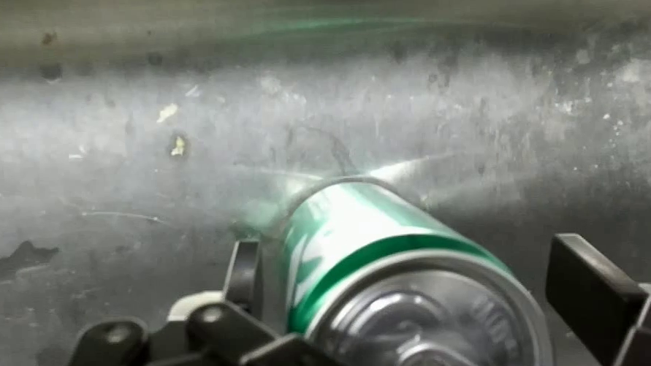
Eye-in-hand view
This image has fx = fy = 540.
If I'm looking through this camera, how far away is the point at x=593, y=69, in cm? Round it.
21 cm or so.
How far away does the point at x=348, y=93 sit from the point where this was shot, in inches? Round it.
It's about 8 in away.
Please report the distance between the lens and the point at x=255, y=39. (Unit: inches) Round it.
Somewhere near 8 in.
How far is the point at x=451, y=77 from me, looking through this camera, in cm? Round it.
It's 20 cm away.
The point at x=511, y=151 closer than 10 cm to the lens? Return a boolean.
false
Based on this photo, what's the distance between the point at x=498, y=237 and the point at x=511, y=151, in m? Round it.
approx 0.03 m
